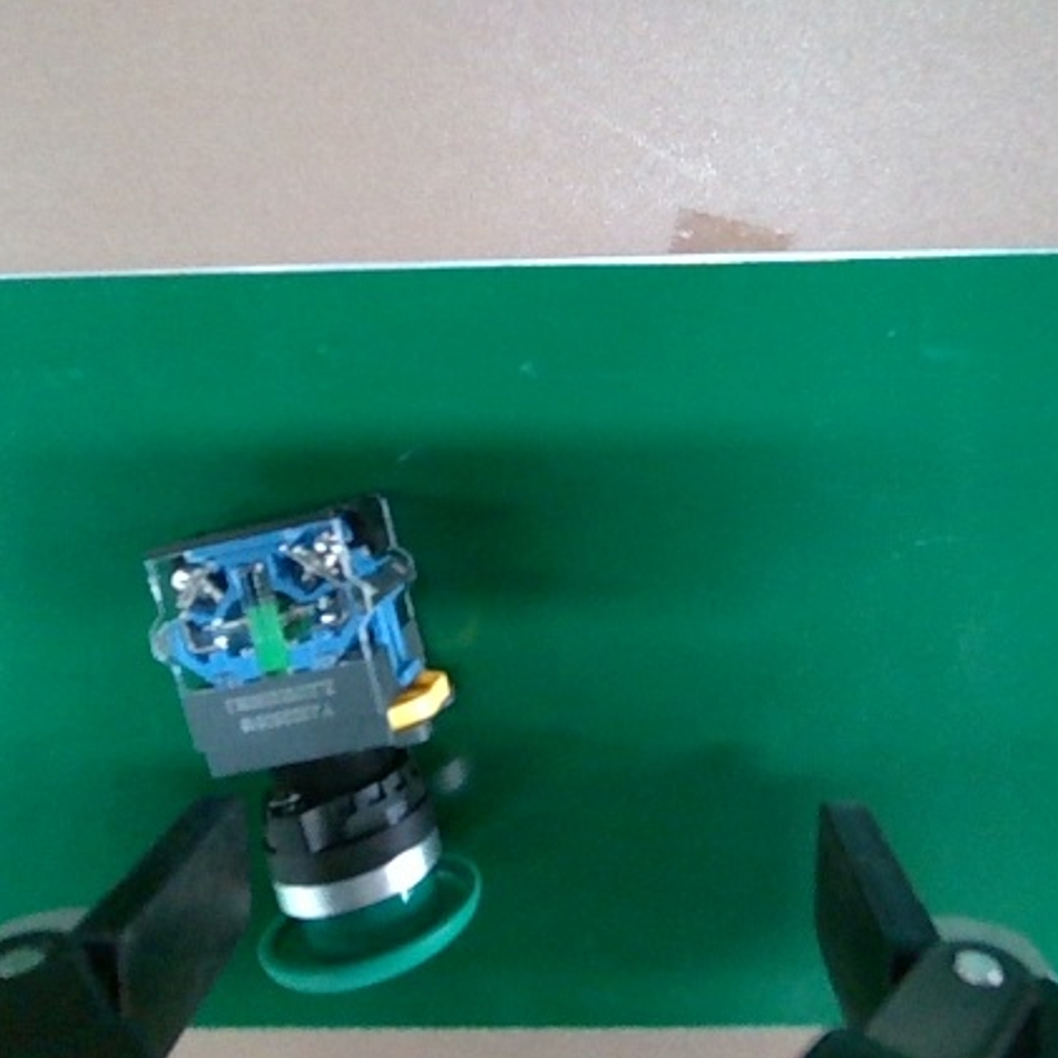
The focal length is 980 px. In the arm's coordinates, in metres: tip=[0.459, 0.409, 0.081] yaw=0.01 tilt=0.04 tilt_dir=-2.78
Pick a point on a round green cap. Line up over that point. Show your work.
Round green cap: pixel (378, 943)
Going straight down, the gripper lands at: (551, 776)
Offset right in the image ≈ -0.029 m
Offset up in the image ≈ -0.021 m
Image right, in the arm's axes = (cos(yaw), sin(yaw)) = (cos(0.01), sin(0.01)) = (1.000, 0.010)
Image up, in the arm's axes = (-sin(yaw), cos(yaw)) = (-0.010, 1.000)
Move = offset right * image right + offset up * image up = -0.029 * (1.000, 0.010) + (-0.021) * (-0.010, 1.000) = (-0.029, -0.021) m
Goal = tip + move = (0.459, 0.409) + (-0.029, -0.021) = (0.430, 0.388) m
Length of the move = sqrt((-0.029)^2 + (-0.021)^2) = 0.036 m
Already lined up (within 0.02 m)? 0.036 >= 0.02, so no
